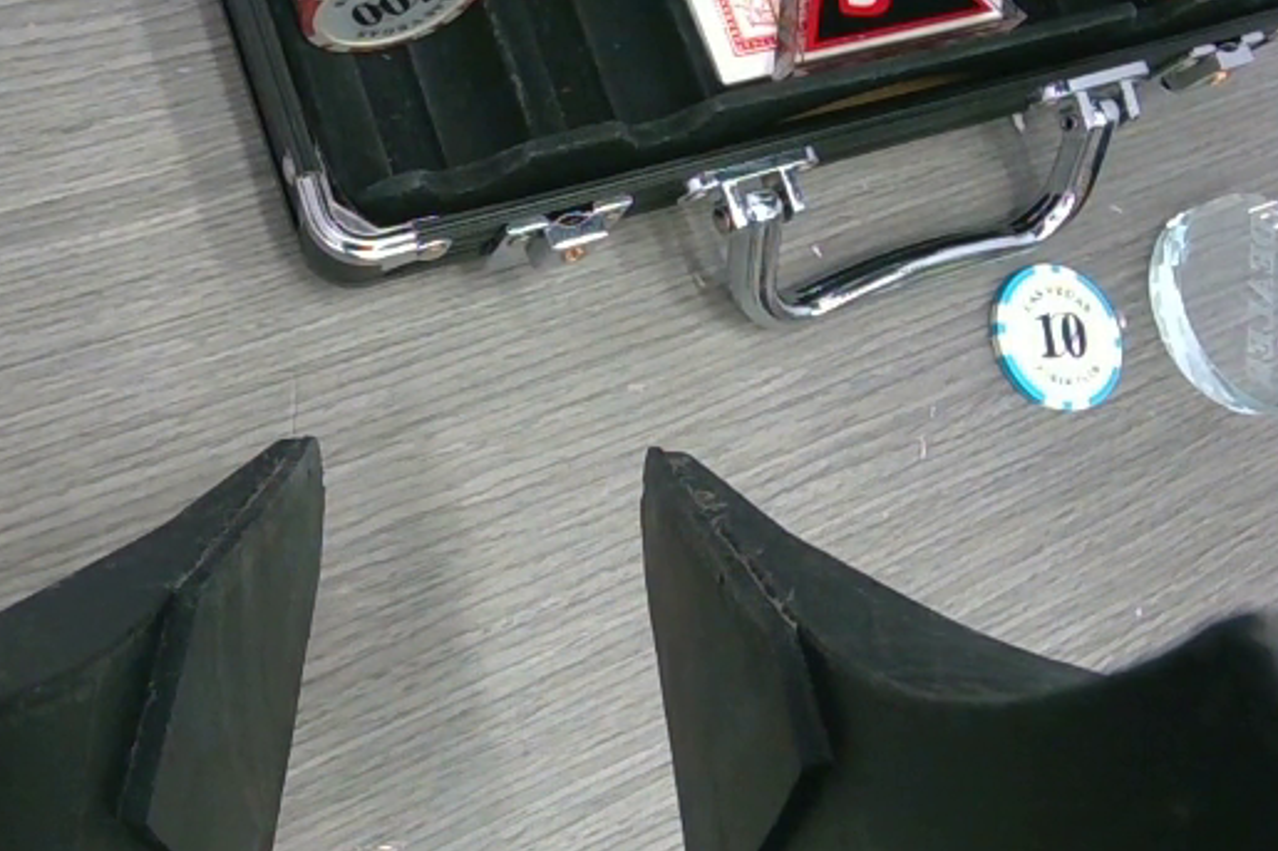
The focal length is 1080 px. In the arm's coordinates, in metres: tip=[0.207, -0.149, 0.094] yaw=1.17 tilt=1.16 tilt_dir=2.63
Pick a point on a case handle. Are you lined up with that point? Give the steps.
Case handle: pixel (755, 192)
Spot straight below the gripper: (377, 526)
Gap right in the picture ≈ 0.076 m
Gap up in the picture ≈ 0.071 m
Picture right, in the arm's axes = (cos(yaw), sin(yaw)) = (cos(1.17), sin(1.17)) = (0.390, 0.921)
Picture up, in the arm's axes = (-sin(yaw), cos(yaw)) = (-0.921, 0.390)
Move = gap right × picture right + gap up × picture up = 0.076 × (0.390, 0.921) + 0.071 × (-0.921, 0.390) = (-0.036, 0.098) m
Goal = tip + move = (0.207, -0.149) + (-0.036, 0.098) = (0.171, -0.051) m
Length of the move = √((-0.036)² + 0.098²) = 0.104 m
Lined up (within 0.02 m)? 0.104 ≥ 0.02, so no
